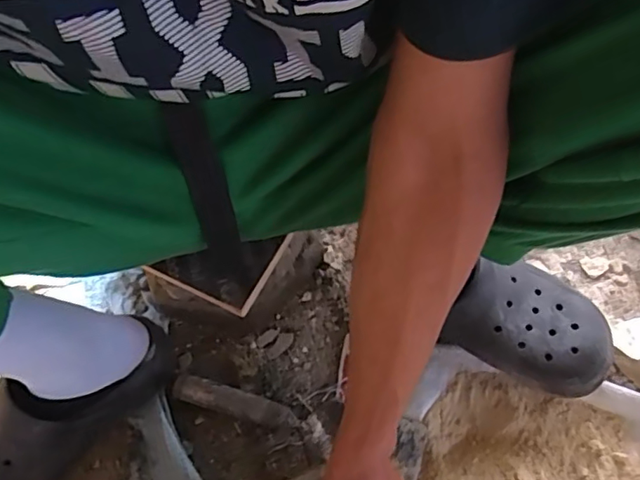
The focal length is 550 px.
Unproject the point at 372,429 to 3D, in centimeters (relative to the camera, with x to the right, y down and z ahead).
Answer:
(3.7, 13.1, 37.4)

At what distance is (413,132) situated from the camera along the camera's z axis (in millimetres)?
285

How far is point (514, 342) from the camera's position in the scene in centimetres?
51.1

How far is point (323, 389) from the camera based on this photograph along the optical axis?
0.597 meters

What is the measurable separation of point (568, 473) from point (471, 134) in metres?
0.410

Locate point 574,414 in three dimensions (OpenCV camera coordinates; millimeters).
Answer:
(263, 180, 542)

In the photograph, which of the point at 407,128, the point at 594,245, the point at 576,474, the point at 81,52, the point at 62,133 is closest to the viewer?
the point at 81,52

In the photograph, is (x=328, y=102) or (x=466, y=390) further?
(x=466, y=390)

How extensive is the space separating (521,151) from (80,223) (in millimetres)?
277

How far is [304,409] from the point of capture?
585mm

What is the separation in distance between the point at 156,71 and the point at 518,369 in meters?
0.417

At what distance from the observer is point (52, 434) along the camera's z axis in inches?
19.83

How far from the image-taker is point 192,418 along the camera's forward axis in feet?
1.949

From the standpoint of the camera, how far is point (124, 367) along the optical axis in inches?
21.66

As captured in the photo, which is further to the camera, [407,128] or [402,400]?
[402,400]

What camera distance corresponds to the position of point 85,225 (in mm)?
365

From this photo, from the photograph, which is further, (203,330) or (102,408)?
(203,330)

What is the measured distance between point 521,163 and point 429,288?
3.59 inches

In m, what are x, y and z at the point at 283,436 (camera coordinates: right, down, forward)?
(-0.037, 0.206, 0.576)

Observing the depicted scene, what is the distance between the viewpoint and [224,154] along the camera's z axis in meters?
0.392

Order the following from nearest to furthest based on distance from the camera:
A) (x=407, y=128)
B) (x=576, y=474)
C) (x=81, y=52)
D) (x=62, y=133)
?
1. (x=81, y=52)
2. (x=407, y=128)
3. (x=62, y=133)
4. (x=576, y=474)

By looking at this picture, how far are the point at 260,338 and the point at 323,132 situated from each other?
32.1 centimetres

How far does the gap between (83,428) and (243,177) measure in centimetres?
30.9
